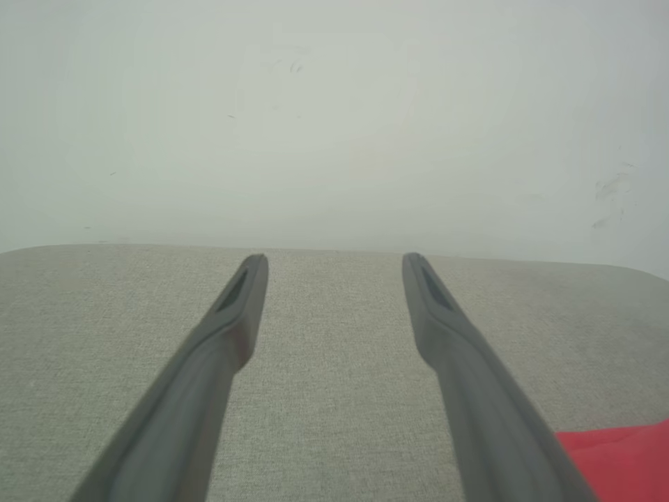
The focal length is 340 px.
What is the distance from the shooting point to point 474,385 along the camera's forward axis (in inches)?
2.50

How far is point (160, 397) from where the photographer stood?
0.063m

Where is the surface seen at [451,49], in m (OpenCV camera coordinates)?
(0.209, -0.361, 0.587)

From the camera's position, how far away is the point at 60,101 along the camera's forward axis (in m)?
0.561

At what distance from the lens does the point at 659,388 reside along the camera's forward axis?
310mm

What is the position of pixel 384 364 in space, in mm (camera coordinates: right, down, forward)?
(45, 101, 307)

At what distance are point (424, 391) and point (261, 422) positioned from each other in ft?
0.431

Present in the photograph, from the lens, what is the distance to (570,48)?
0.606m

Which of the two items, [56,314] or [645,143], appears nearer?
[56,314]

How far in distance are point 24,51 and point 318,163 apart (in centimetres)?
50.1

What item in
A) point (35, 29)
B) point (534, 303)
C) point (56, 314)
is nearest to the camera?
point (56, 314)

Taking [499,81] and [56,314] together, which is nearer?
[56,314]

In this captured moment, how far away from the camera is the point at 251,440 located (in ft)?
0.774

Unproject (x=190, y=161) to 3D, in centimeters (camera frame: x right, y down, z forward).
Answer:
(-26.4, -16.5, 63.1)

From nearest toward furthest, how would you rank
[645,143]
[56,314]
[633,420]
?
[633,420], [56,314], [645,143]

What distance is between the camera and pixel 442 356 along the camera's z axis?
75 millimetres

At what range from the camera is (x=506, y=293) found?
0.444 m

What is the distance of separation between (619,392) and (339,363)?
262mm

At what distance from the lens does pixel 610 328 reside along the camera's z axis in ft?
1.296

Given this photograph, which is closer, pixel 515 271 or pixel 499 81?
pixel 515 271

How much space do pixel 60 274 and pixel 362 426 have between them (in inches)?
14.79

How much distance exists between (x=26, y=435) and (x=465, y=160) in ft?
2.386

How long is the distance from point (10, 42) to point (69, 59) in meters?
0.090
